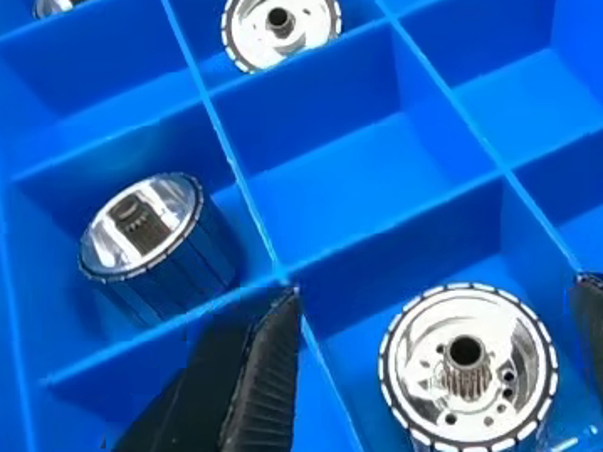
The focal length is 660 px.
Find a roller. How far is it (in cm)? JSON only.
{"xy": [466, 378], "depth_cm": 13.1}
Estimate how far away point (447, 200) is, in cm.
14.0
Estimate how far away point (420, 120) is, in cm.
18.2
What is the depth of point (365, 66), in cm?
17.7
